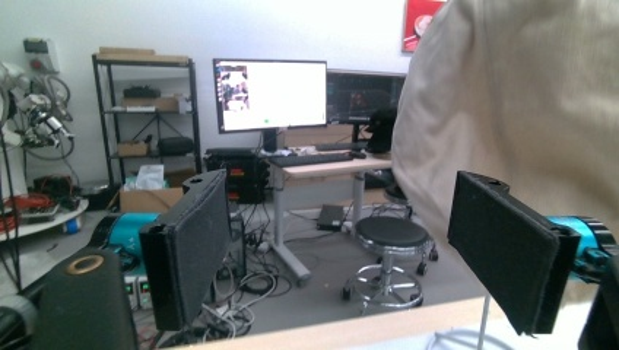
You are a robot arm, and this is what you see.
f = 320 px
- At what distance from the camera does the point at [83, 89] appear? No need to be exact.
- 2.6 metres or so.
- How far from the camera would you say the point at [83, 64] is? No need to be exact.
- The depth is 2.6 metres.
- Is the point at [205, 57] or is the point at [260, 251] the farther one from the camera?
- Farther: the point at [205, 57]
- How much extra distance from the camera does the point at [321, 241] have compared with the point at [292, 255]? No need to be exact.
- 0.3 metres more distance.
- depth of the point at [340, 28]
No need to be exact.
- About 3.0 metres.
